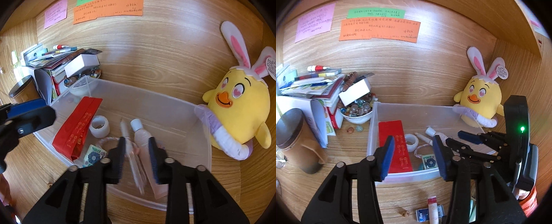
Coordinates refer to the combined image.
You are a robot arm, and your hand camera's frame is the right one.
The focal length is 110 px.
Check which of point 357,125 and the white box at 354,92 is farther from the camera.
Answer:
Point 357,125.
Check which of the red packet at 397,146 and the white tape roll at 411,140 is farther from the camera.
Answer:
The white tape roll.
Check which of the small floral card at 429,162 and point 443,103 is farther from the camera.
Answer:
Point 443,103.
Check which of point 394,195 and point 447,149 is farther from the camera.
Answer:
Point 394,195.
